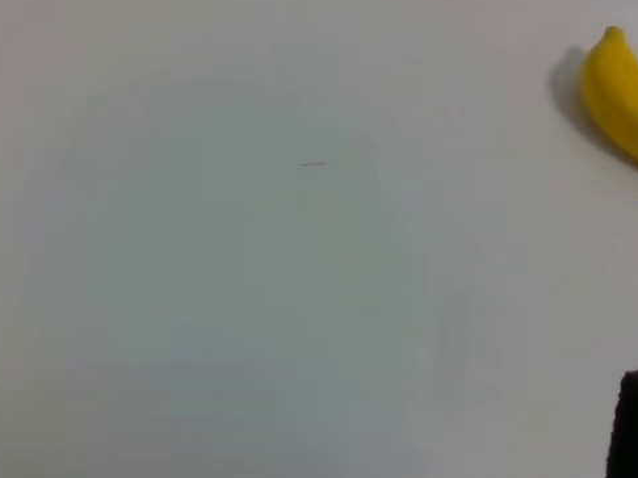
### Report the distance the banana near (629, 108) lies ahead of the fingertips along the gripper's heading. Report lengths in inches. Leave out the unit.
13.0

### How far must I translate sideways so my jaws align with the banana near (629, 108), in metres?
0.200 right

